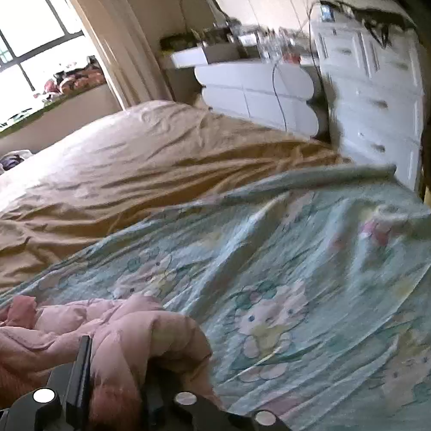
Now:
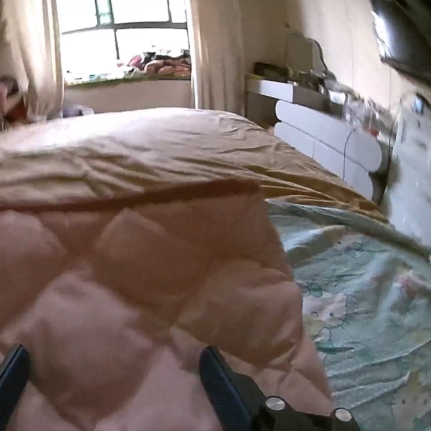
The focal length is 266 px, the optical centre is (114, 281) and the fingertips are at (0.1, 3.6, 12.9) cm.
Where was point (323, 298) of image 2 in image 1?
[277, 296]
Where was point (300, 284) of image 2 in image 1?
[247, 292]
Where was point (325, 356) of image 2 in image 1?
[287, 366]
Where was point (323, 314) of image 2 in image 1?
[280, 317]
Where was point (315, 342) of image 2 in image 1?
[273, 356]
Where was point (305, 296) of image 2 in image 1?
[255, 304]
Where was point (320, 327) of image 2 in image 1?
[279, 334]
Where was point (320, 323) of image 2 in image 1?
[278, 328]
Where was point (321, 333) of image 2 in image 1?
[280, 340]
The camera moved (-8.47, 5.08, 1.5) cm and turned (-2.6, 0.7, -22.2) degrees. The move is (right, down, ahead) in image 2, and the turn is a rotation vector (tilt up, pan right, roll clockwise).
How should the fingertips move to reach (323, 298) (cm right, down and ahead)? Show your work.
In image 1: (277, 296)
Lens distortion: too large to triangulate
Estimated depth ≈ 23.4 cm
Right of the camera ≈ 24.1 cm
Down from the camera ≈ 1.9 cm
Offset = (right, down, depth) − fingertips = (24.1, 1.9, 23.4) − (0.1, 3.6, 12.9) = (24.0, -1.7, 10.5) cm
Between the fingers? no
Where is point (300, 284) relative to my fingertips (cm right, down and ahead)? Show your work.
In image 1: (247, 292)
Lens distortion: too large to triangulate
Estimated depth ≈ 25.5 cm
Right of the camera ≈ 21.8 cm
Down from the camera ≈ 0.4 cm
Offset = (right, down, depth) − fingertips = (21.8, 0.4, 25.5) − (0.1, 3.6, 12.9) = (21.7, -3.2, 12.6) cm
Between the fingers? no
